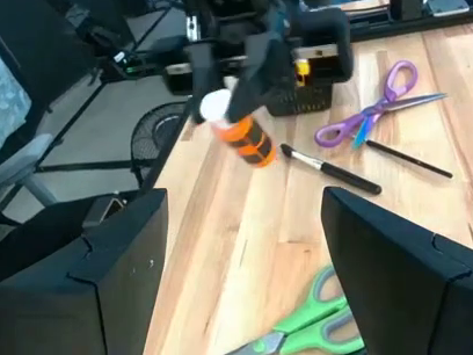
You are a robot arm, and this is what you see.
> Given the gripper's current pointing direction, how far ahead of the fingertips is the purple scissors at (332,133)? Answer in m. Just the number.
0.368
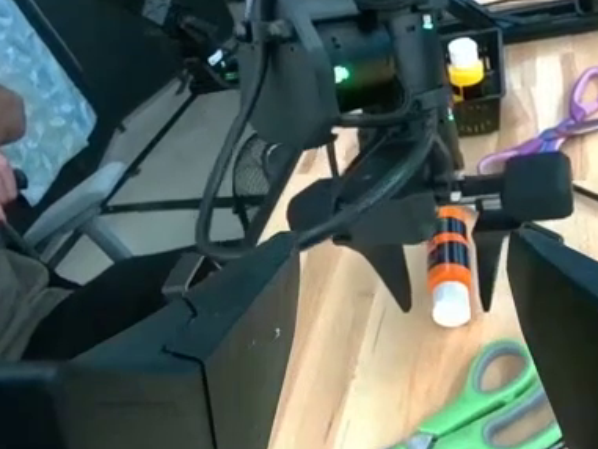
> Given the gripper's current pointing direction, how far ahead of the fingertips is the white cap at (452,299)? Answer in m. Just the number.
0.212
